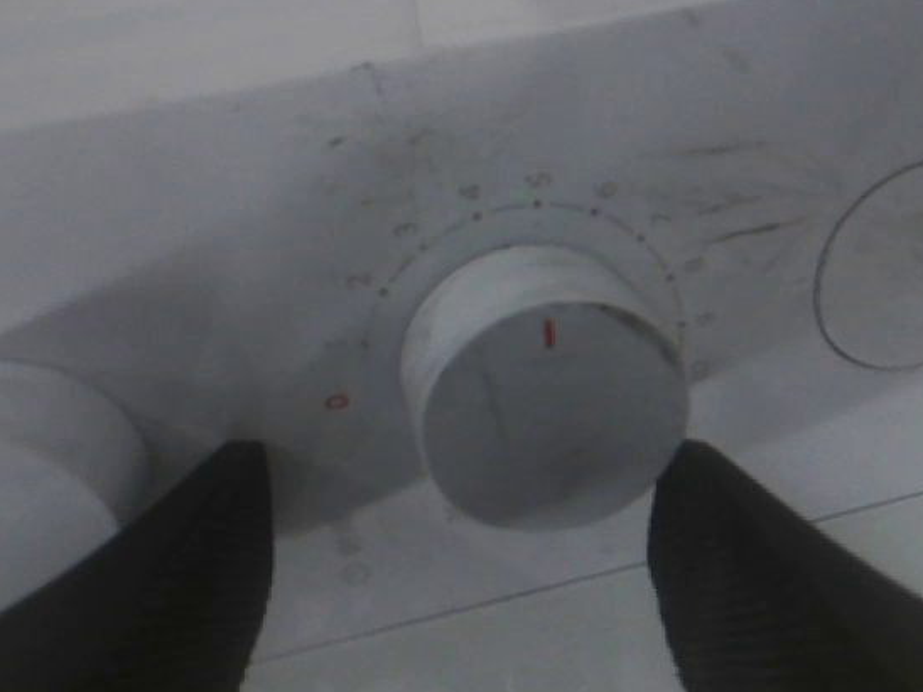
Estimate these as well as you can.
Prompt: How far must you still advance to be level with the round button? Roughly is fine.
Response: 20 millimeters

Prompt: What lateral offset separates the round button from the gripper's fingertips? Roughly is fine.
Response: right 70 millimeters

